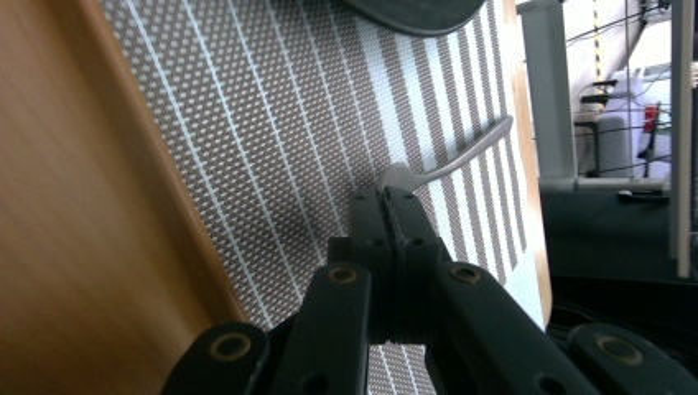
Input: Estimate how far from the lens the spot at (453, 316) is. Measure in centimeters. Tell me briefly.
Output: I'd estimate 6.3 cm.
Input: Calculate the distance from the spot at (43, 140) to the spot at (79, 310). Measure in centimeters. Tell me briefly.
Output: Approximately 3.3 cm.
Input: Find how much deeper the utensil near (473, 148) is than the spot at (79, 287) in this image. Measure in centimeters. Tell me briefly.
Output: Roughly 13.3 cm.
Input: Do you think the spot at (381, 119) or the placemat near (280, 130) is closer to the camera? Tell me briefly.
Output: The placemat near (280, 130), it seems.
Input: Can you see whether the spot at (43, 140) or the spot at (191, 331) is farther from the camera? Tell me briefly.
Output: The more distant is the spot at (191, 331).
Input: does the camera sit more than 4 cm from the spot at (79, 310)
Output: yes
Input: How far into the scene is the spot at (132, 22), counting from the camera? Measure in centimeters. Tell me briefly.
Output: That's 8.0 cm.
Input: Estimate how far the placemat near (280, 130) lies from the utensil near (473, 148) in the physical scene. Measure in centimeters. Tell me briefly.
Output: About 13.0 cm.
